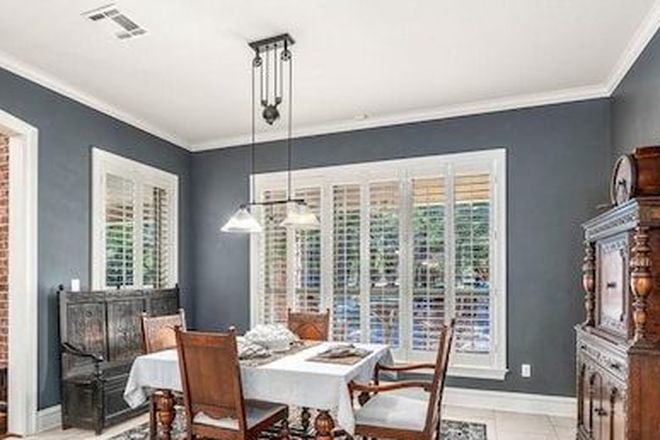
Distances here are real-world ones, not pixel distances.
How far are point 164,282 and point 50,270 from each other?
1.44m

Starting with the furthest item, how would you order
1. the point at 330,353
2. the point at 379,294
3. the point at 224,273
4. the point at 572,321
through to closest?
the point at 224,273
the point at 379,294
the point at 572,321
the point at 330,353

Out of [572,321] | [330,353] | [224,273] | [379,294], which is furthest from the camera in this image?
[224,273]

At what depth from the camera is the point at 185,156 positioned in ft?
18.5

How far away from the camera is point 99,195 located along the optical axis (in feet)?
14.2

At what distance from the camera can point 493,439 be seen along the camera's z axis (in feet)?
10.2

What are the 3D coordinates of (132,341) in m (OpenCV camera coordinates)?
(-1.98, 1.26, 4.30)

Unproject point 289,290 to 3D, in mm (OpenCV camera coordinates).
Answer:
(-460, 845, 4902)

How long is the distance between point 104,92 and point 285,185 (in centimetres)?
193

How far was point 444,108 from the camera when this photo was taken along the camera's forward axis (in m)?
4.42

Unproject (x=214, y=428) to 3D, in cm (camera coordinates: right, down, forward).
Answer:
(-67, 122, 237)

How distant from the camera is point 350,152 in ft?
15.9

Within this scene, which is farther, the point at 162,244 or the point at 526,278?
the point at 162,244

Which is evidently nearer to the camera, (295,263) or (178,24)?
(178,24)

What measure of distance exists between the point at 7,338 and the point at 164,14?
2.94 meters

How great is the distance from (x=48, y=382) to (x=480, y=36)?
4388mm

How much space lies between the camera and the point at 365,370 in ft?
8.45

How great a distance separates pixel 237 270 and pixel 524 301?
3.26 meters

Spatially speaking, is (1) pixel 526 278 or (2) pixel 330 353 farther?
(1) pixel 526 278

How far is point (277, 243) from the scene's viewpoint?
5088mm

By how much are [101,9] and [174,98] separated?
137 cm

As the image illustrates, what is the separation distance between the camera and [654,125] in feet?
9.39

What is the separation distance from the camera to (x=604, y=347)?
2.19 m
